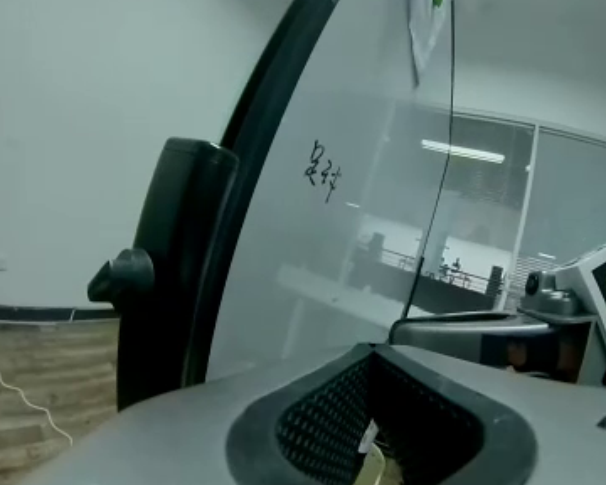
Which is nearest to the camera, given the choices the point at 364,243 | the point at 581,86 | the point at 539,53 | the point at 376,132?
the point at 376,132

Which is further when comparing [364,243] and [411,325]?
[364,243]

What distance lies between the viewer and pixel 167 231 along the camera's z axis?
92mm

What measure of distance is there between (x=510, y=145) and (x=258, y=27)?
240.4 cm

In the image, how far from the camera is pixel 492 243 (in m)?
1.47

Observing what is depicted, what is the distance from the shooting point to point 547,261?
123.7 centimetres

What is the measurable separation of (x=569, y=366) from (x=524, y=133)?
2.12 m

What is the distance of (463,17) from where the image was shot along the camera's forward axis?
155.7 centimetres

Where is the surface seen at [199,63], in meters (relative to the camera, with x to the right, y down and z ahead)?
(-0.864, -1.338, 1.704)

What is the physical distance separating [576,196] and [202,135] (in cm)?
289.2

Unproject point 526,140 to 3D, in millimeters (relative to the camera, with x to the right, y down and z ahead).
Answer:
(1625, -758, 1324)

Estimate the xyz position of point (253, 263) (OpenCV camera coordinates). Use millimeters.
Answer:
(-27, 12, 142)

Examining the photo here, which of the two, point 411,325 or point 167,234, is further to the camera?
point 411,325

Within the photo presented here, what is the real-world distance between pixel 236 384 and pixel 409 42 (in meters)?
0.35

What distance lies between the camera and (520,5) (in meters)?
1.19

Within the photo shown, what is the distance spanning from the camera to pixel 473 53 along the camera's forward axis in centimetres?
152.0

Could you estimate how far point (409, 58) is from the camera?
248 millimetres

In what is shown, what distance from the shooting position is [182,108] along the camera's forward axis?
1.76 m

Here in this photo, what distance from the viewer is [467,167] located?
62.47 inches

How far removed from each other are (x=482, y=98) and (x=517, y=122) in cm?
35.0

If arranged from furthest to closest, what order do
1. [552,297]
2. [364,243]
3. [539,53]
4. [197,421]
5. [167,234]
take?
[539,53]
[364,243]
[552,297]
[167,234]
[197,421]

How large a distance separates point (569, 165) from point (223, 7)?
3006 millimetres
